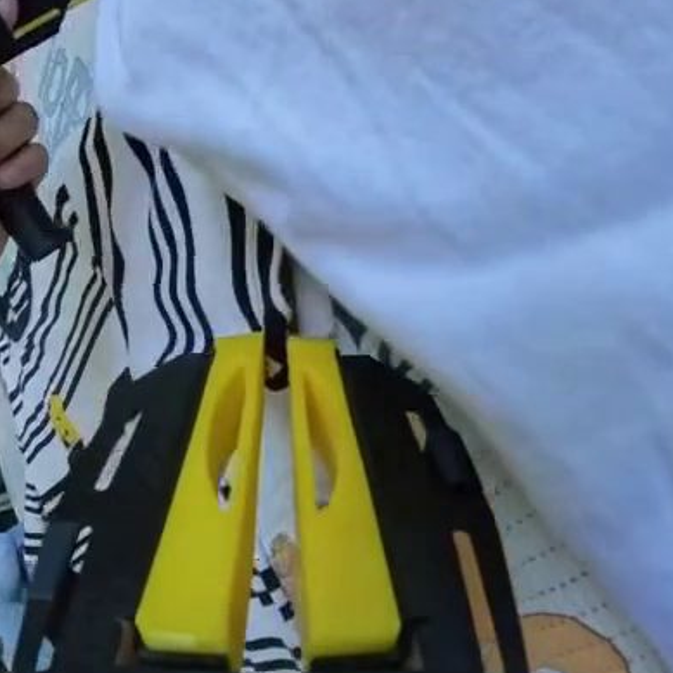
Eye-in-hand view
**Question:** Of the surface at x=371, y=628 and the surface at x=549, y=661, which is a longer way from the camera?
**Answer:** The surface at x=549, y=661.

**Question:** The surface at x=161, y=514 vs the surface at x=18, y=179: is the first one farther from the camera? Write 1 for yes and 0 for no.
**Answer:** 0

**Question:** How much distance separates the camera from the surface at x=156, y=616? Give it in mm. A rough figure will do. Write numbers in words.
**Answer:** Fifty-seven millimetres.

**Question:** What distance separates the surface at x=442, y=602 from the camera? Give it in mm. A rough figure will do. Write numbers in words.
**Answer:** Sixty-four millimetres.

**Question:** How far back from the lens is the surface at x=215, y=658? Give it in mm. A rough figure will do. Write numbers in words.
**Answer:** Fifty-six millimetres.

